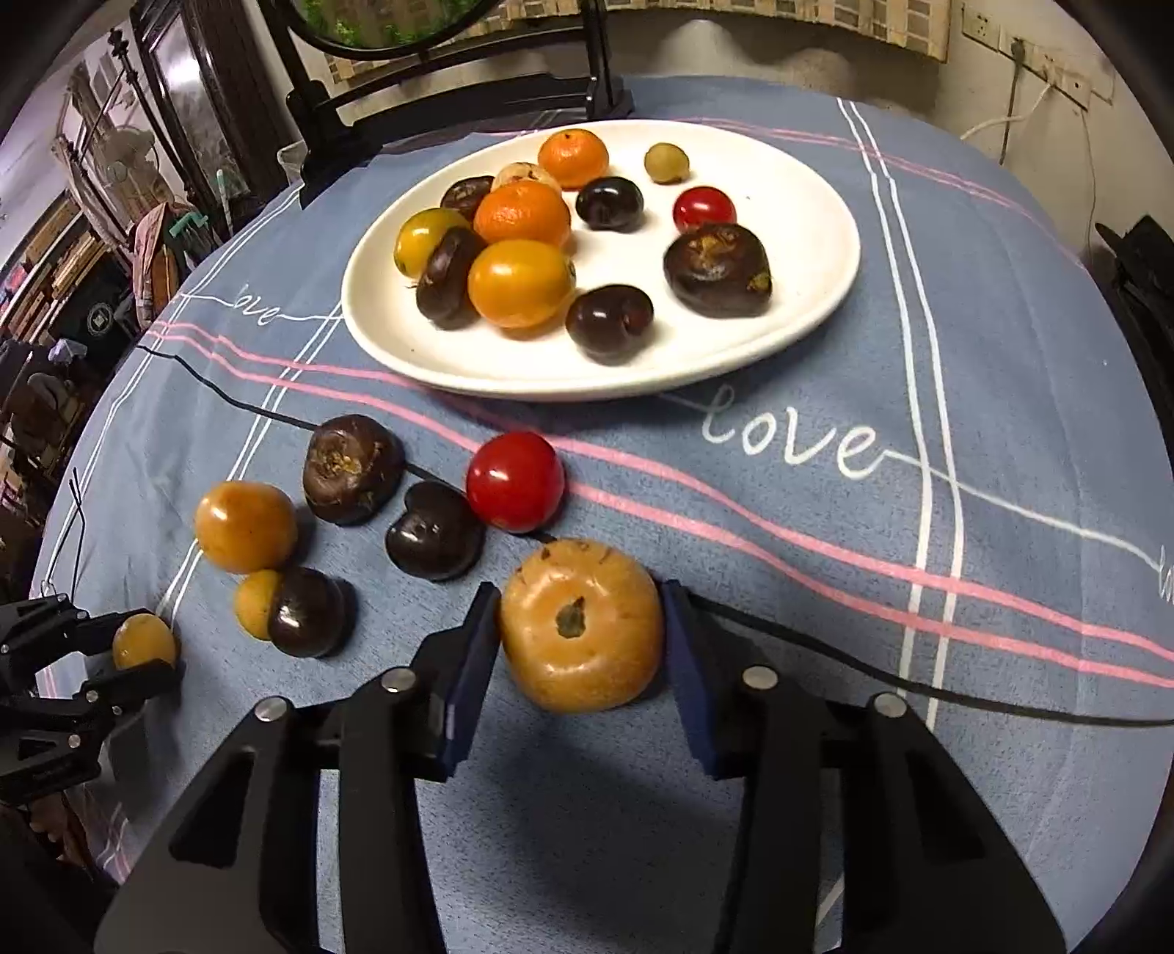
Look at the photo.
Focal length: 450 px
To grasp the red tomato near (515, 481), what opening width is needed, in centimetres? 3.0 centimetres
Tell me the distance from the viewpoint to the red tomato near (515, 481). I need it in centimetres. Estimated at 13.1 centimetres.
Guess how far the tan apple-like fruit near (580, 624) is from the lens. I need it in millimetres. 103 millimetres or so.
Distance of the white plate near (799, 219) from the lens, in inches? 7.2 inches.
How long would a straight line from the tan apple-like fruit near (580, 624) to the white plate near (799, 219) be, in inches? About 8.5 inches, straight-line.
